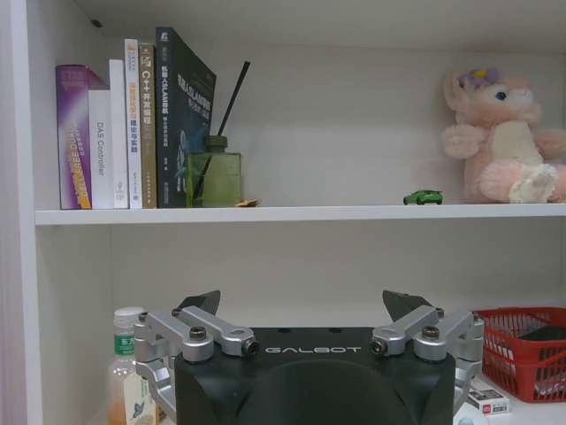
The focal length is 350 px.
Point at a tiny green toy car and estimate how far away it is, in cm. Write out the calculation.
Pixel: (421, 197)
Opposite edges: (405, 197), (442, 197)
Size in pixels = 442 - 405 = 37 px
Actual size ≈ 6.5 cm
Distance = focal length * actual size / size in pixels = 350 * 6.5 / 37 = 61.5 cm
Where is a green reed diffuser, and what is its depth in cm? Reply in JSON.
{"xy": [215, 170], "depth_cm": 56.5}
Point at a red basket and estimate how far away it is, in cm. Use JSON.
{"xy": [529, 367], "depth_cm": 58.1}
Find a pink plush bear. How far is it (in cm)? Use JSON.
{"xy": [498, 139], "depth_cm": 63.0}
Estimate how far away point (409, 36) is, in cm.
65.9
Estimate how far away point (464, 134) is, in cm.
62.2
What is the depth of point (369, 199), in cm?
72.1
